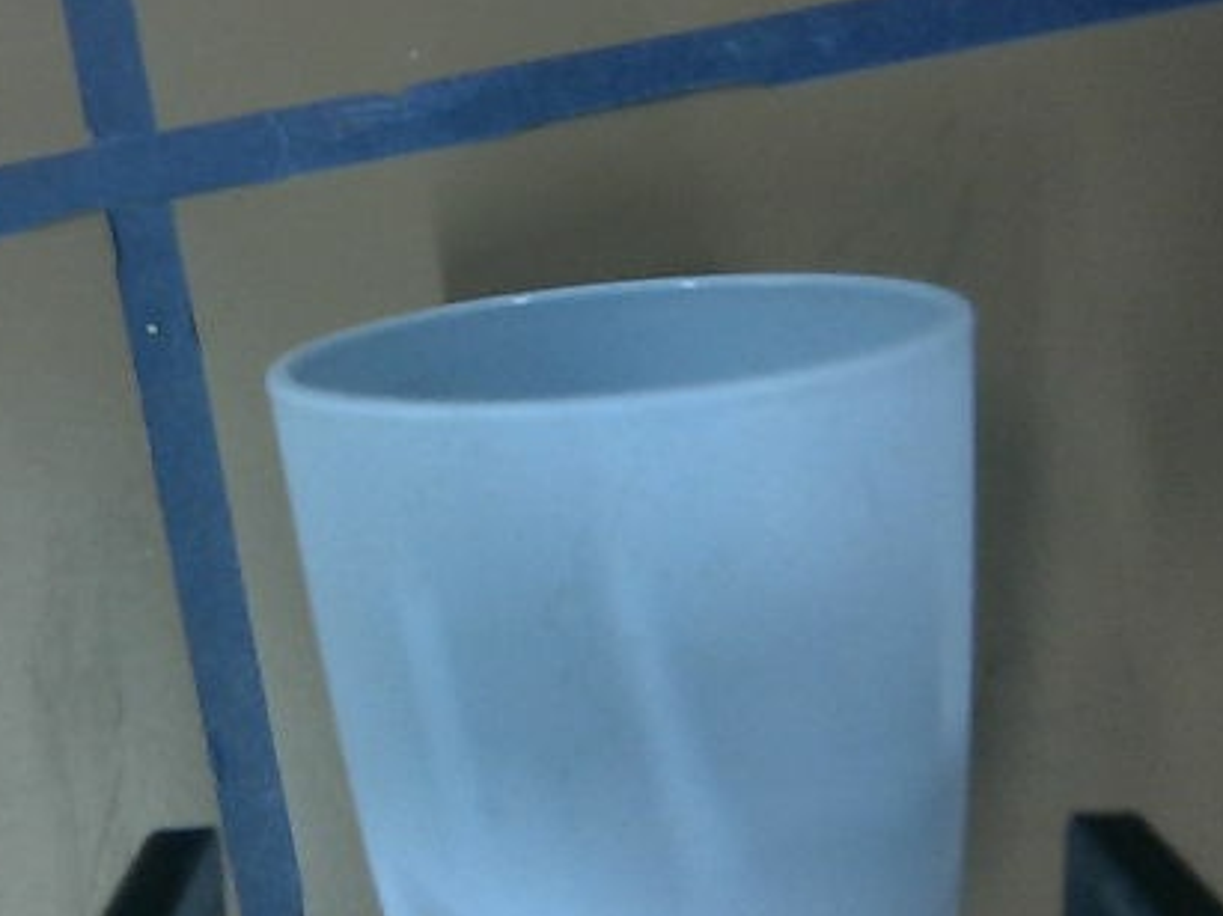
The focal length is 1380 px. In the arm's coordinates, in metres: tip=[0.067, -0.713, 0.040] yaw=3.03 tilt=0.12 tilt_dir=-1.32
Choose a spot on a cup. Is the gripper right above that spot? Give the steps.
Cup: pixel (635, 530)
Spot straight below the gripper: (634, 848)
Gap right in the picture ≈ 0.001 m
Gap up in the picture ≈ 0.040 m
Picture right, in the arm's axes = (cos(yaw), sin(yaw)) = (cos(3.03), sin(3.03)) = (-0.994, 0.111)
Picture up, in the arm's axes = (-sin(yaw), cos(yaw)) = (-0.111, -0.994)
Move = gap right × picture right + gap up × picture up = 0.001 × (-0.994, 0.111) + 0.040 × (-0.111, -0.994) = (-0.005, -0.040) m
Goal = tip + move = (0.067, -0.713) + (-0.005, -0.040) = (0.062, -0.753) m
Distance to move = √((-0.005)² + (-0.040)²) = 0.040 m
Lined up (within 0.02 m)? 0.040 ≥ 0.02, so no
